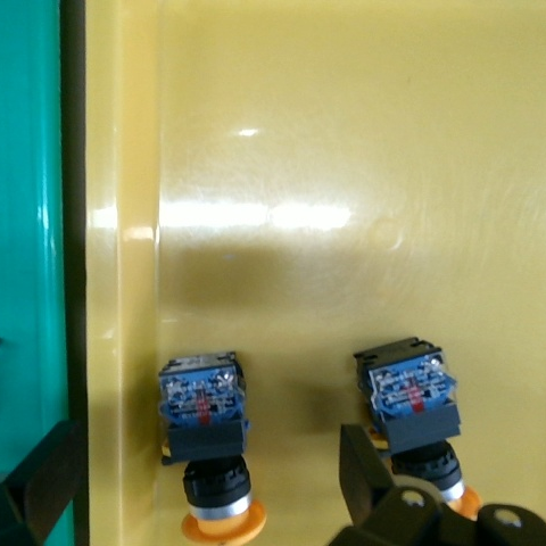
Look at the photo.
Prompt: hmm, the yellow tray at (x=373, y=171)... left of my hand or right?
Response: right

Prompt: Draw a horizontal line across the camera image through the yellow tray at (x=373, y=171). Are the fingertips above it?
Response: no

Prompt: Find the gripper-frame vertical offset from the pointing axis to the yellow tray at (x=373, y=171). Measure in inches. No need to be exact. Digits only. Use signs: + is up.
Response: 4

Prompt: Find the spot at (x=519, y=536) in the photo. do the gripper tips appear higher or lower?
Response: higher

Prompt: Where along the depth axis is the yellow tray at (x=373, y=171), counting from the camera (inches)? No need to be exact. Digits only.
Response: 8

